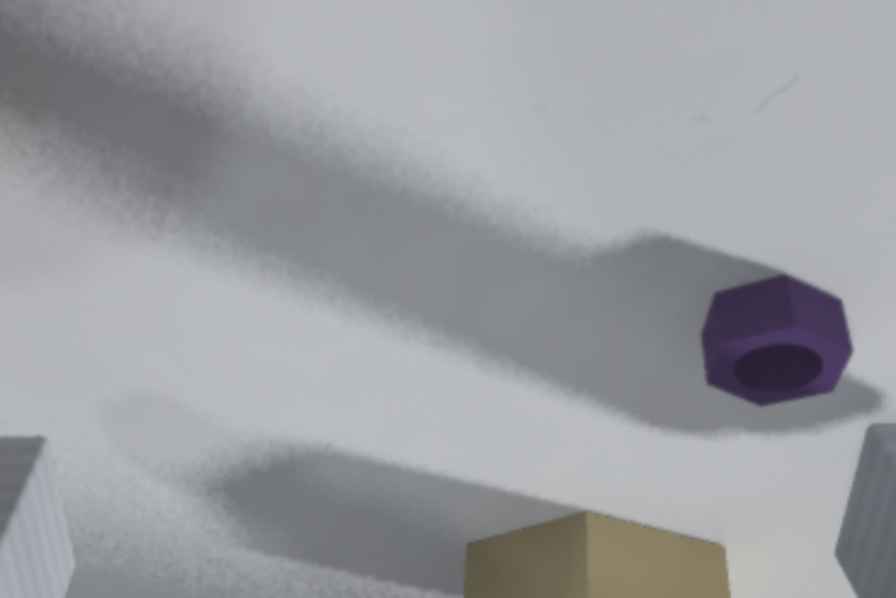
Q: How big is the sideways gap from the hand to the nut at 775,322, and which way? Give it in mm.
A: 30 mm to the right.
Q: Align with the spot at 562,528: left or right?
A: Right.
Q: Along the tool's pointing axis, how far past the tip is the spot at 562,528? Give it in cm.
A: 1.9 cm.
